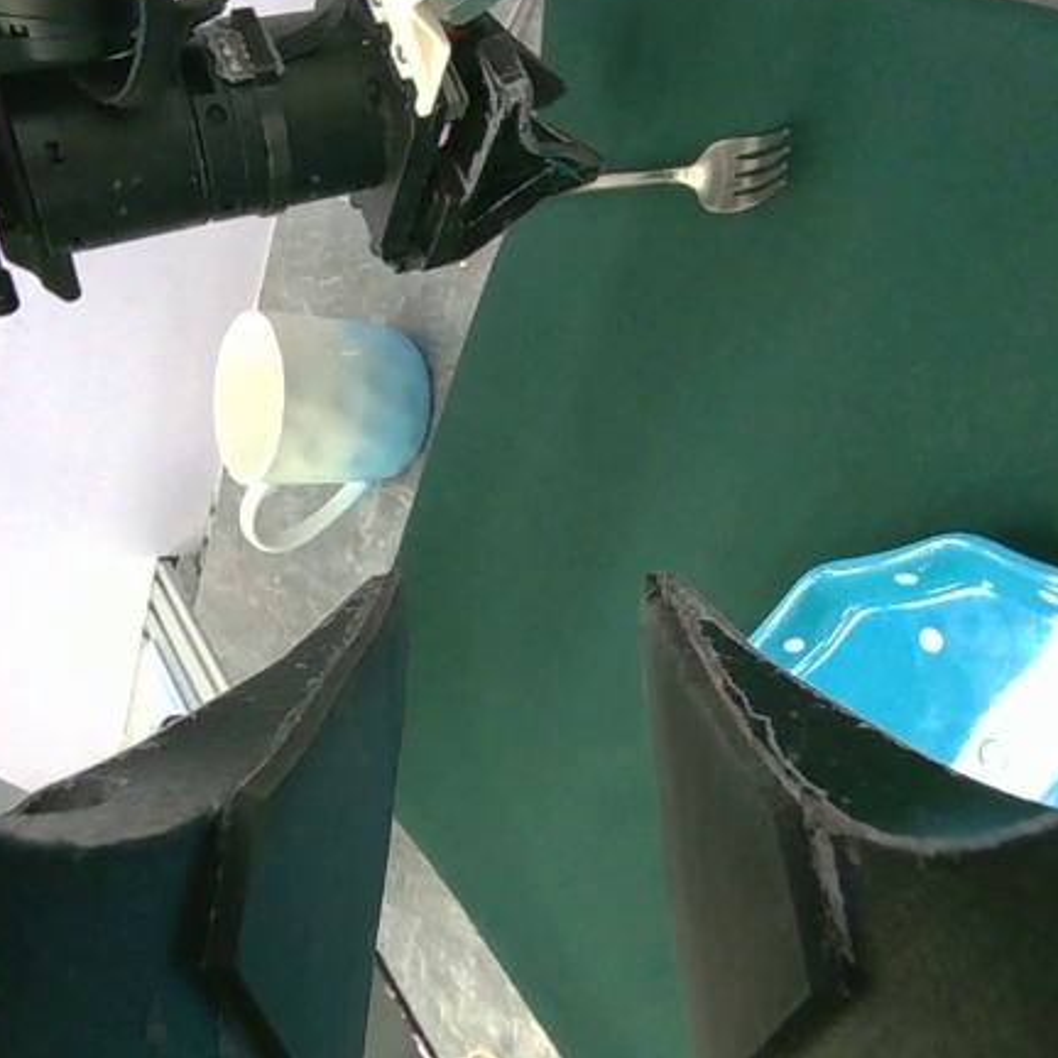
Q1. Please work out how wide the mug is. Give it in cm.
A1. 11.1

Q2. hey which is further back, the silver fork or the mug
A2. mug

